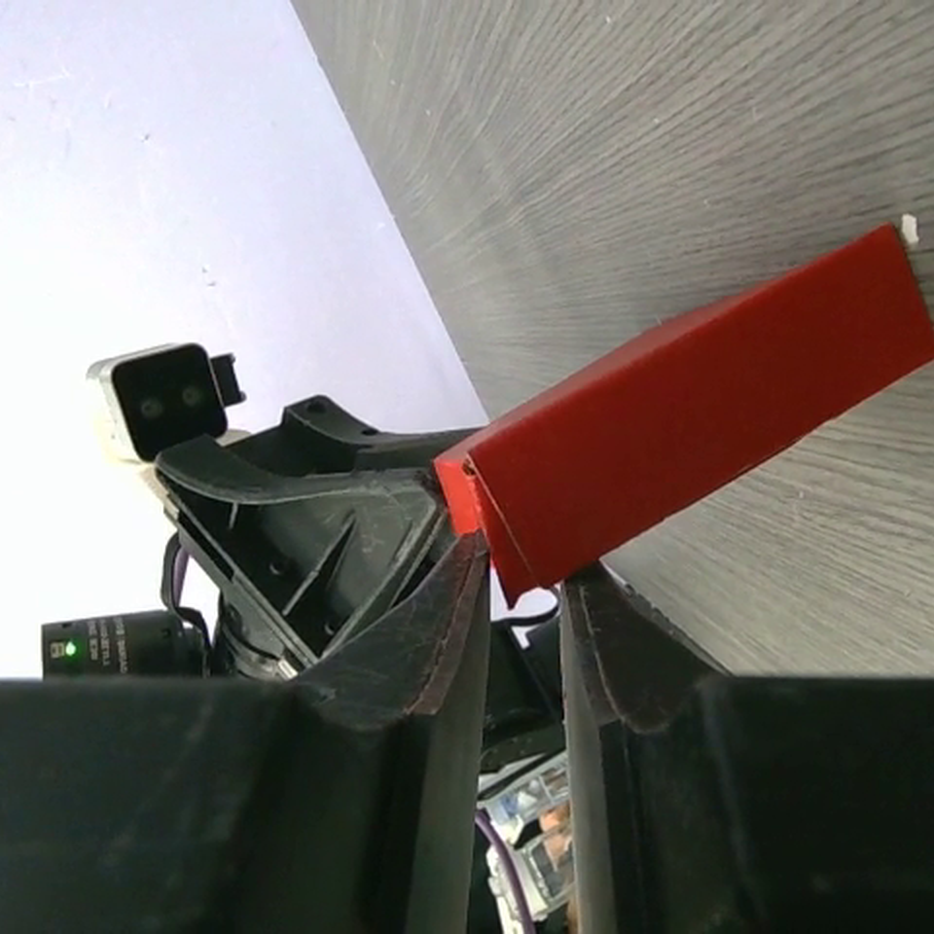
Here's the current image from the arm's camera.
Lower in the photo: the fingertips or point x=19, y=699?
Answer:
Point x=19, y=699
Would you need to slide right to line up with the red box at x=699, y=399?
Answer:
Yes
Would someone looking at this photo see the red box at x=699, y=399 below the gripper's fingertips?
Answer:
No
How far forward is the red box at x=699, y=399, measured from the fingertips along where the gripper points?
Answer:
0.006 metres
